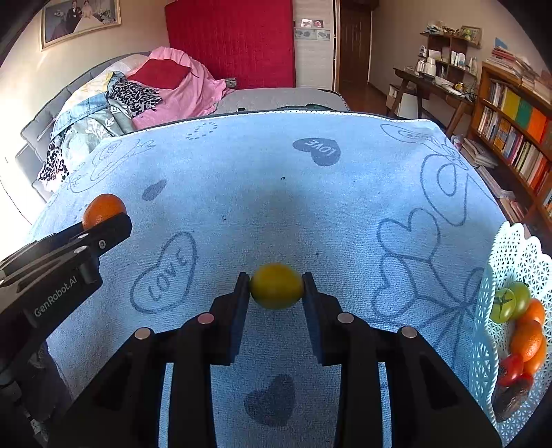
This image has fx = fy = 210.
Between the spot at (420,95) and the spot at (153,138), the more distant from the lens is the spot at (420,95).
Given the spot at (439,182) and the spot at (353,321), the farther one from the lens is the spot at (439,182).
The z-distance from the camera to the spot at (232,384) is 0.104 m.
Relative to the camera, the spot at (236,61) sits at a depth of 2.146 m.
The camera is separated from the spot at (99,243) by 0.091 m.
